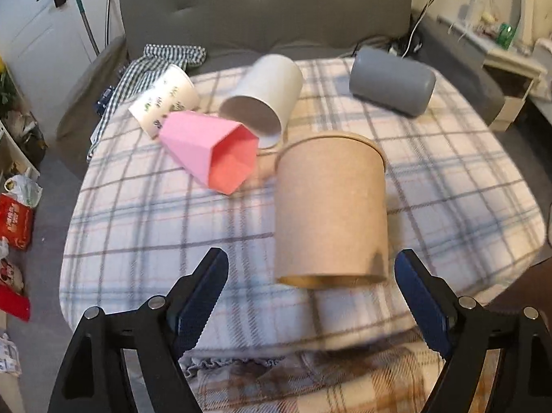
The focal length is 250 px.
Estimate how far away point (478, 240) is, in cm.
20.0
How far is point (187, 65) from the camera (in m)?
0.692
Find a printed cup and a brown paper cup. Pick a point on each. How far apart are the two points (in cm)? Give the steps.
Printed cup: at (166, 100), depth ≈ 24.7 cm
Brown paper cup: at (332, 212), depth ≈ 13.5 cm
Difference across the image ≈ 21.6 cm
Depth difference = 24.7 - 13.5 = 11.2 cm
Straight-line distance = sqrt(difference across the image^2 + depth difference^2) = sqrt(21.6^2 + 11.2^2) = 24.3 cm
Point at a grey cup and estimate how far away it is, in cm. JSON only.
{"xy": [391, 82], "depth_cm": 27.0}
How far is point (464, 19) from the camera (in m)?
0.819
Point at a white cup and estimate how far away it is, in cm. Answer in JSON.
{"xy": [265, 98], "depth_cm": 21.3}
